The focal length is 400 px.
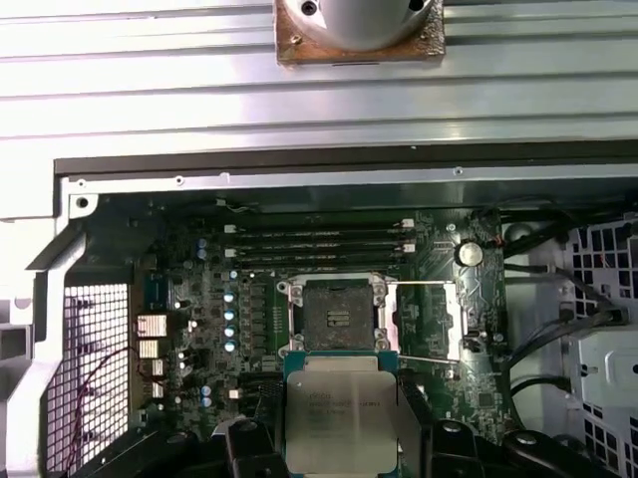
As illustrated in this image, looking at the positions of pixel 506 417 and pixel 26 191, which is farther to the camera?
pixel 506 417

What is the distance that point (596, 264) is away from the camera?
1.024 feet

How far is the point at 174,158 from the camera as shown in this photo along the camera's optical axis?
19.5 centimetres

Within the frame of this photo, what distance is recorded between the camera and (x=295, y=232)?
34.1cm

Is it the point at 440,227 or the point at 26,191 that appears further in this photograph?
the point at 440,227

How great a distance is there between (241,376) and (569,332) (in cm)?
24.9

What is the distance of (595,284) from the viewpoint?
31.4cm

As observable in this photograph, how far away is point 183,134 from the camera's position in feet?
1.218

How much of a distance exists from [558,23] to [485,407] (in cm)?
36.0

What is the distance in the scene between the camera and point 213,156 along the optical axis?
19.5 centimetres

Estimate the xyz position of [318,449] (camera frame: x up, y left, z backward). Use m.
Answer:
(-0.078, -0.001, -0.149)

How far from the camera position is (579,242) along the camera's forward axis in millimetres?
332

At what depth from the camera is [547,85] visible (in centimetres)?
36.6

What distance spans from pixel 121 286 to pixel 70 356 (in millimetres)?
72

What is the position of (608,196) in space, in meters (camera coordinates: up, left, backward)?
(0.037, -0.230, -0.309)

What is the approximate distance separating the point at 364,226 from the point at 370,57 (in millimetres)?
161

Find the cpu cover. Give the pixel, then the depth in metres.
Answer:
(430,320), 0.335 metres

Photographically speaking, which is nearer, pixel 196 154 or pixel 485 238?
pixel 196 154
